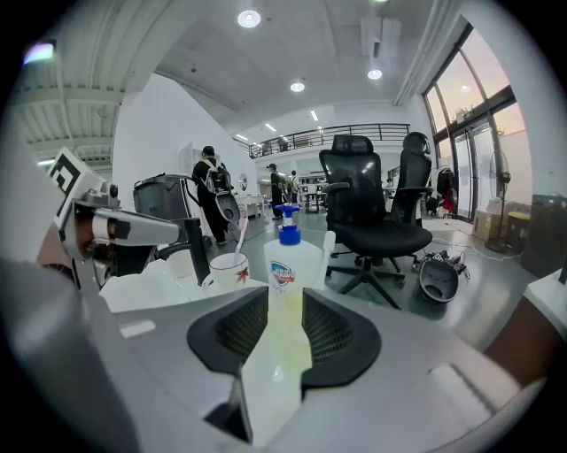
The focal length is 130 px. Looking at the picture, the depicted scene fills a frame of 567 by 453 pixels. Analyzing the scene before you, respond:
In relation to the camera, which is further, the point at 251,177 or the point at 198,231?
the point at 251,177

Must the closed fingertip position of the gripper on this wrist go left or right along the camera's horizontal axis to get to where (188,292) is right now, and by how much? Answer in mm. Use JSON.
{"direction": "left", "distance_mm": 250}

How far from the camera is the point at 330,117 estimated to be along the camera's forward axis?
4550 millimetres

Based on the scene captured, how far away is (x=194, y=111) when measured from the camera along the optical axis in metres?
2.14

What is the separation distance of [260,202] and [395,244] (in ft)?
14.05

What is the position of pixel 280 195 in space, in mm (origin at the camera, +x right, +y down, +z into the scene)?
(-177, -786, 3813)

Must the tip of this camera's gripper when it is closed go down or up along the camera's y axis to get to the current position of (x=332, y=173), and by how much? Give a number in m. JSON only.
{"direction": "up", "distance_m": 0.410}

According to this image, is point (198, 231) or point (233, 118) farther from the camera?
point (233, 118)

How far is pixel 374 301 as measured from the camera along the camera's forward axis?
69.0cm

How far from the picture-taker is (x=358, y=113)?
4013 millimetres

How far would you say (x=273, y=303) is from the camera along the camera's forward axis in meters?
0.20

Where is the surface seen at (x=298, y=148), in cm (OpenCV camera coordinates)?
(48.8, -316.2, 519.4)

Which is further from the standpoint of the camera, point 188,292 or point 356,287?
point 356,287

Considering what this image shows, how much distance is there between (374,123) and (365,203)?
5443 mm

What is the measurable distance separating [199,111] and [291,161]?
3920 millimetres

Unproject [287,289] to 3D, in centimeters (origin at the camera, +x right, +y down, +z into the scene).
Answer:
(0.1, 9.3, 17.5)

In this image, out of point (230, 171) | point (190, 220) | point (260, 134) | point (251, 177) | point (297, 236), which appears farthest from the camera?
point (260, 134)

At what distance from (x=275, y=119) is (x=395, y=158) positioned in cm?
522.5

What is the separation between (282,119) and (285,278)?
22.412 feet

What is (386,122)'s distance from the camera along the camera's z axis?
143.56 inches

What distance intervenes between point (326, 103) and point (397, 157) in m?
3.50

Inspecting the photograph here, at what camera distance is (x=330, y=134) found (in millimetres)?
4747

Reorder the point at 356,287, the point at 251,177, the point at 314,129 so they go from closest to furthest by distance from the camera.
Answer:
1. the point at 356,287
2. the point at 251,177
3. the point at 314,129

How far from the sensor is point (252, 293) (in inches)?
3.35

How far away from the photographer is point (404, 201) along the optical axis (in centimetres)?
73.5

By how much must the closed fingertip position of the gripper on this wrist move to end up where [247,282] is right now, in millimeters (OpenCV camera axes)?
(-71, 67, 142)

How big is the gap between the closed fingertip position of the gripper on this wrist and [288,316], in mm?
116
